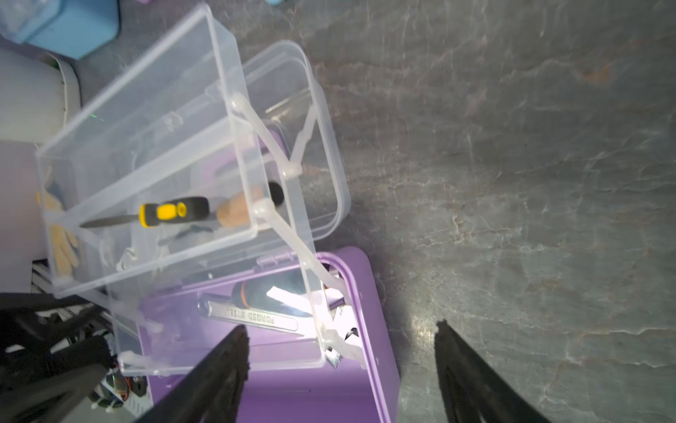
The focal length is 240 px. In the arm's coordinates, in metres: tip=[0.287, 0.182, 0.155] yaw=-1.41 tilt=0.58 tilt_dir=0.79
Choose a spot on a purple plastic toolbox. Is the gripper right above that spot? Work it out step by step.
Purple plastic toolbox: at (348, 392)
Where the gripper would land: (393, 262)
Error right in the image ≈ -0.046 m
Error up in the image ≈ -0.134 m
Image right, in the arm's axes = (cos(yaw), sin(yaw)) = (cos(-1.41), sin(-1.41)) = (0.160, -0.987)
Image up, in the arm's axes = (-sin(yaw), cos(yaw)) = (0.987, 0.160)
Move = error right * image right + error up * image up = -0.046 * (0.160, -0.987) + (-0.134) * (0.987, 0.160) = (-0.140, 0.024) m
Target = tip + move = (0.287, 0.182) + (-0.140, 0.024) = (0.147, 0.206) m
Distance to move = sqrt((-0.140)^2 + 0.024^2) = 0.142 m
Lined up (within 0.02 m)? 0.142 >= 0.02, so no
